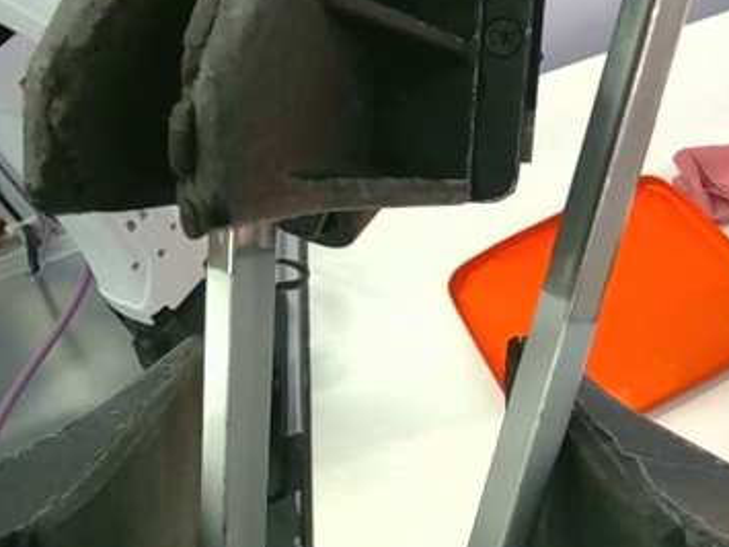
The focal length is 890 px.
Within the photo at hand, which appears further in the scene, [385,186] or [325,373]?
[325,373]

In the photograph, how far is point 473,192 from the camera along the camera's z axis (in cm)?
14.3

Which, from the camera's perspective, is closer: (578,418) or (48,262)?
(578,418)

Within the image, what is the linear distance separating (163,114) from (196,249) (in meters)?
0.496

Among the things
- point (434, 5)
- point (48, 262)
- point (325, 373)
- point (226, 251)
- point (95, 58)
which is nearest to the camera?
point (95, 58)

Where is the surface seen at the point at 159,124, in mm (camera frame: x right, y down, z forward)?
(-18, -13, 79)

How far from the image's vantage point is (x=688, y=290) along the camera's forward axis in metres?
0.601

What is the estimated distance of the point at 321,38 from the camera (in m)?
0.096

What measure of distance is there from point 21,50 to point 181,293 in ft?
0.588

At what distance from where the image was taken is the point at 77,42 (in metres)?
0.072

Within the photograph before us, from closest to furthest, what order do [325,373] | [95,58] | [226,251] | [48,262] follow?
[95,58], [226,251], [325,373], [48,262]

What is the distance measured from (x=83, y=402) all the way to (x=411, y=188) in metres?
0.692

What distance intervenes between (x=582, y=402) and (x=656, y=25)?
4.6 centimetres

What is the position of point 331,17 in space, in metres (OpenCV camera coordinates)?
(-0.004, -0.029, 0.100)

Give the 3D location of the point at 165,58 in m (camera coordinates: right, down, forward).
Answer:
(-0.018, -0.020, 0.081)

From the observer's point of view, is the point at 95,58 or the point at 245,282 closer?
the point at 95,58

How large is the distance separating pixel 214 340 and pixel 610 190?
49 millimetres

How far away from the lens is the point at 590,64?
80.9 cm

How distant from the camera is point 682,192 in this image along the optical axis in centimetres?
65.7

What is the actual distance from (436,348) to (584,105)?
0.895 ft

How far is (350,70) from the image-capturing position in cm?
11.2

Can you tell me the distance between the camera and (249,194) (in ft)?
0.246

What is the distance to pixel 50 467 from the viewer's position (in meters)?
0.091
